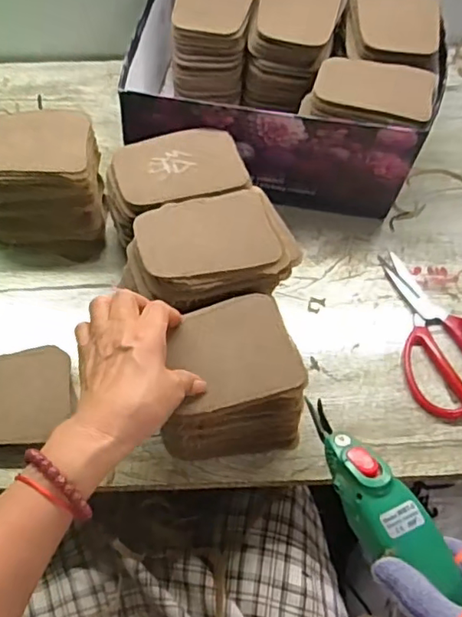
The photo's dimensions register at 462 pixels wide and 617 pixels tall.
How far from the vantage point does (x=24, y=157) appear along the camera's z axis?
0.564 m

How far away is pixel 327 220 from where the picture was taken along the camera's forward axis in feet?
2.247

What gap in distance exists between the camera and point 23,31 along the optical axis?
717 millimetres

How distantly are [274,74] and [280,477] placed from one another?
0.455 meters

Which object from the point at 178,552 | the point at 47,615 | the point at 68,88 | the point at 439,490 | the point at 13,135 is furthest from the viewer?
the point at 439,490

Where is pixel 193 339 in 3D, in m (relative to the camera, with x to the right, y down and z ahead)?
(-0.033, 0.028, 0.475)

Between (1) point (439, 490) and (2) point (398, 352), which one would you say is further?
(1) point (439, 490)

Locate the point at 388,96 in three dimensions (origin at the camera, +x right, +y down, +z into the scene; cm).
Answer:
(15.1, -20.4, 60.6)

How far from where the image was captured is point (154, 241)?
1.621ft

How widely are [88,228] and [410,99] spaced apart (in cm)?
34.7

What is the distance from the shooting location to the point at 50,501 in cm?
32.8

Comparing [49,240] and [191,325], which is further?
[49,240]

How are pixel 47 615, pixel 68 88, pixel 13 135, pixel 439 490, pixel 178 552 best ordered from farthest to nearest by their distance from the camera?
pixel 439 490
pixel 68 88
pixel 13 135
pixel 178 552
pixel 47 615

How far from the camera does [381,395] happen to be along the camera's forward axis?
55.6cm

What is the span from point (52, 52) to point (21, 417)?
1.647 ft

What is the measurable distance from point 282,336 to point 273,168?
0.230 metres

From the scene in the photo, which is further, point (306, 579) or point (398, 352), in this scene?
point (398, 352)

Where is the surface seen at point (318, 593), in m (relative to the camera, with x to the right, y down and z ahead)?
(0.077, 0.257, 0.500)

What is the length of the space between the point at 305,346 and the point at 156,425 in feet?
0.808

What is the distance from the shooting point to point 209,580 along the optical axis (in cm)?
49.4

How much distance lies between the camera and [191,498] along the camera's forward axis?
1.853 ft

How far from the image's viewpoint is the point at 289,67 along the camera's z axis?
0.679 metres

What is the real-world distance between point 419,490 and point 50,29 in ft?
3.122
